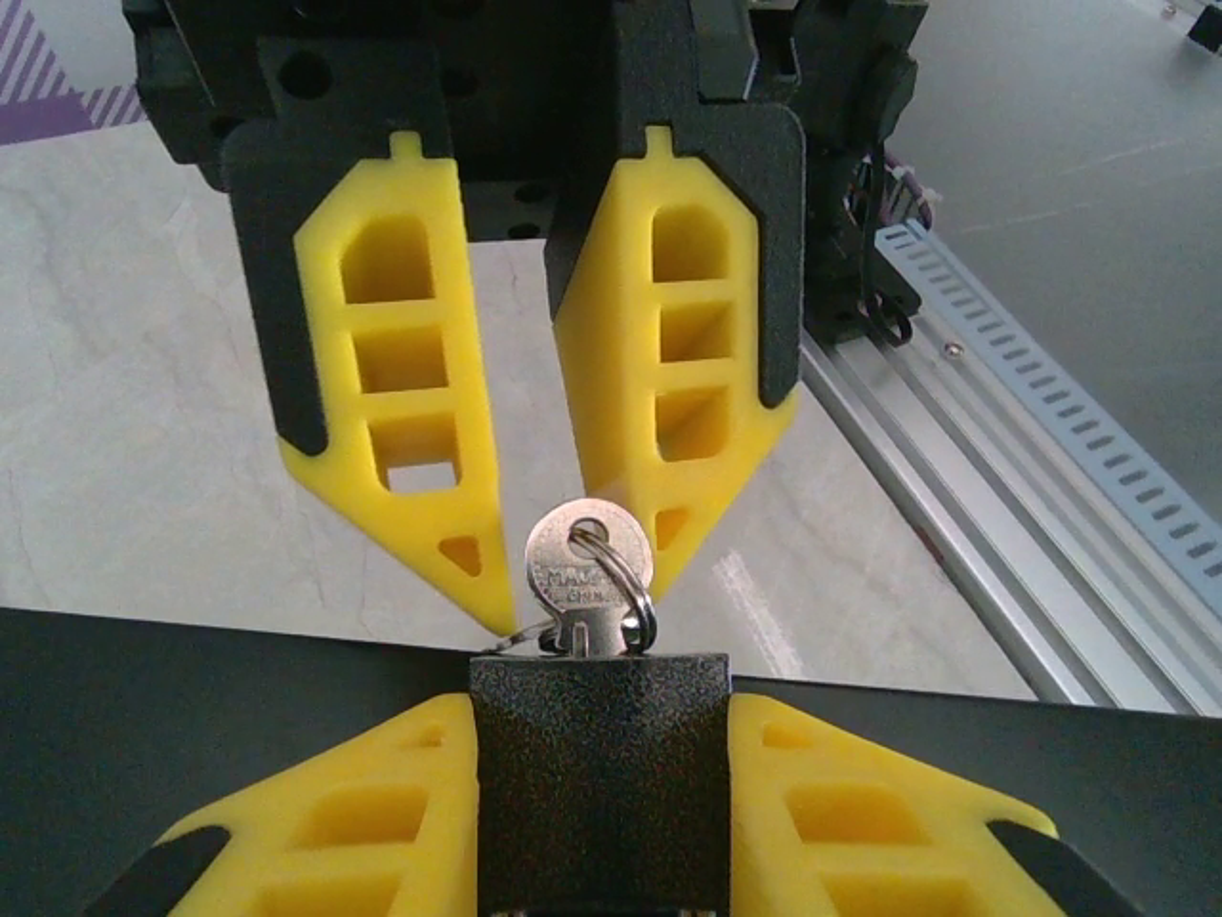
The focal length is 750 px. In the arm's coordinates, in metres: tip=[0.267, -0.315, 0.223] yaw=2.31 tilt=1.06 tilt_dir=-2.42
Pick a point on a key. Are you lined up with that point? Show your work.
Key: at (587, 549)
Going straight down, the gripper lands at: (606, 744)
Error right in the picture ≈ -0.003 m
Error up in the picture ≈ 0.022 m
Picture right, in the arm's axes = (cos(yaw), sin(yaw)) = (cos(2.31), sin(2.31)) = (-0.674, 0.739)
Picture up, in the arm's axes = (-sin(yaw), cos(yaw)) = (-0.739, -0.674)
Move = error right × picture right + error up × picture up = -0.003 × (-0.674, 0.739) + 0.022 × (-0.739, -0.674) = (-0.014, -0.017) m
Target = tip + move = (0.267, -0.315) + (-0.014, -0.017) = (0.253, -0.332) m
Length of the move = √((-0.014)² + (-0.017)²) = 0.022 m
Lined up (within 0.02 m)? 0.022 ≥ 0.02, so no
